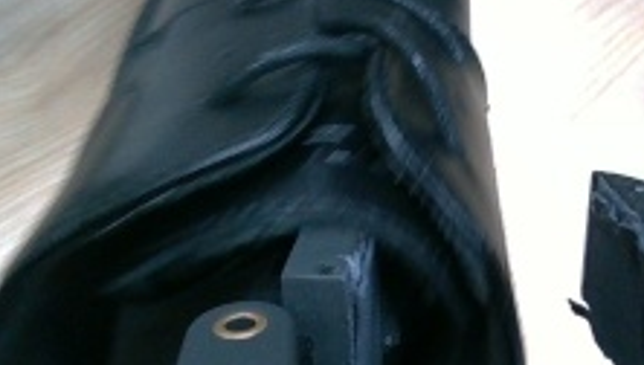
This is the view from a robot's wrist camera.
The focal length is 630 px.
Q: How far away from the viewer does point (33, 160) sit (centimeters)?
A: 19.5
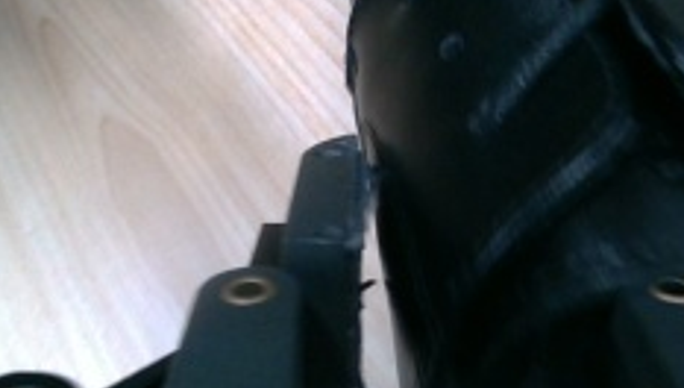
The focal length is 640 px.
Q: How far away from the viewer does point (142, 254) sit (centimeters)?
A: 21.0
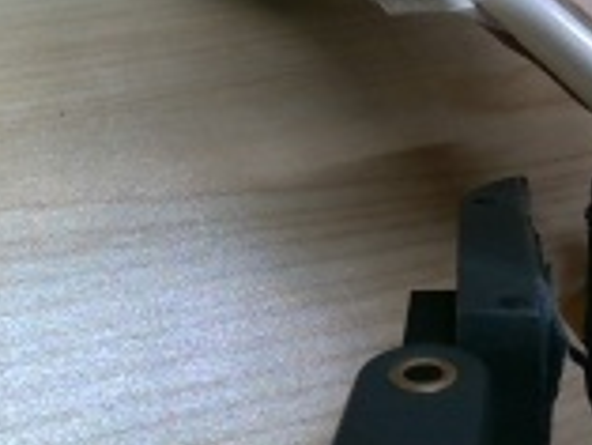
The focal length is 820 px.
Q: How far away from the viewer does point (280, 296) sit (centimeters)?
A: 11.4
